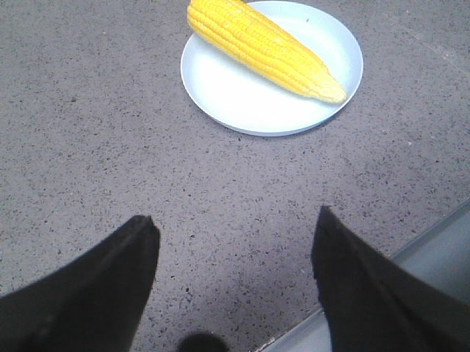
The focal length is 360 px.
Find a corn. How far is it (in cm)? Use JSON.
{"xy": [230, 25], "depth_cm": 34.6}
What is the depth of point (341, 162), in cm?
32.4
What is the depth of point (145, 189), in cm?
32.1
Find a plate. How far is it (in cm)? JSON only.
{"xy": [240, 99], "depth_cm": 36.4}
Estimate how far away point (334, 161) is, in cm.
32.5
